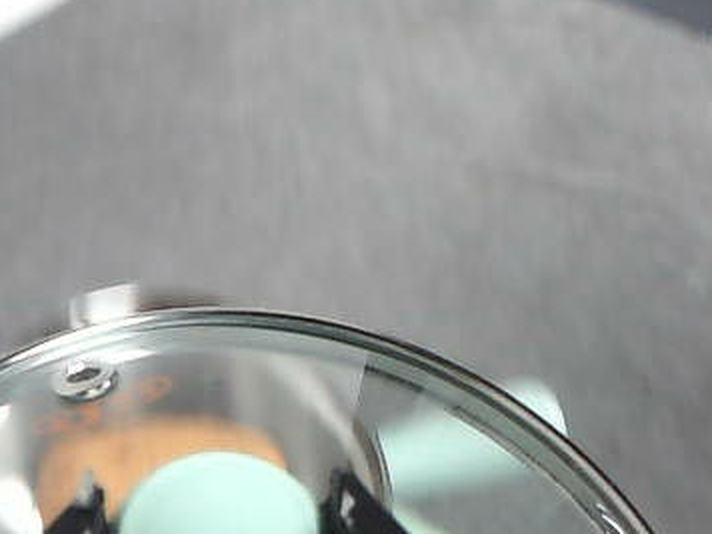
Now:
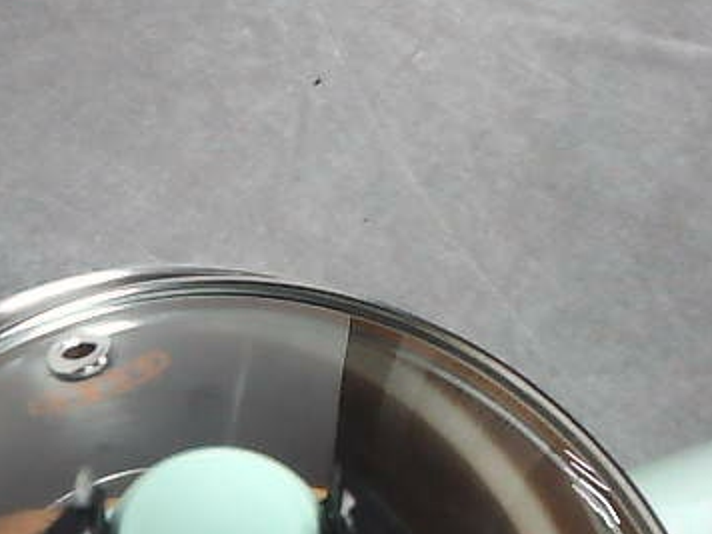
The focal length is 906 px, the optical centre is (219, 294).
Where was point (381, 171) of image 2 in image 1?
[338, 256]
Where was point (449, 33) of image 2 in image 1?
[399, 158]
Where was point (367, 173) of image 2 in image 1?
[328, 257]
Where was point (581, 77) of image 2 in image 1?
[494, 194]
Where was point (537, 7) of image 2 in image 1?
[467, 141]
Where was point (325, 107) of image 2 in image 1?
[302, 209]
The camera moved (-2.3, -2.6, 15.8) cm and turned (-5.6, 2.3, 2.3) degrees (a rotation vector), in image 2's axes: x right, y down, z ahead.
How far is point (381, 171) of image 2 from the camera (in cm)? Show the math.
Match in image 1: (338, 256)
Lens distortion: small
With the camera's turn undone = (338, 256) rotated by (5.6, -2.3, -2.3) degrees = (299, 163)
Shift in x = 299 - 381 = -82 px
Pixels from centre = 299 - 219 = 80 px
Depth = (focal length · move right - pixels from centre · move ahead) / shift = (906 · (-2.3) - 80 · 15.8) / (-82) = (-2083.8 - 1264) / (-82) = -3347.8 / (-82) = 40.8 cm
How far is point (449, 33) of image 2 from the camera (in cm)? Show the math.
Match in image 1: (399, 158)
Lens distortion: small
With the camera's turn undone = (399, 158) rotated by (5.6, -2.3, -2.3) degrees = (357, 61)
Shift in x = 357 - 449 = -92 px
Pixels from centre = 357 - 219 = 138 px
Depth = (focal length · move right - pixels from centre · move ahead) / shift = (906 · (-2.3) - 138 · 15.8) / (-92) = (-2083.8 - 2180.4) / (-92) = -4264.2 / (-92) = 46.4 cm
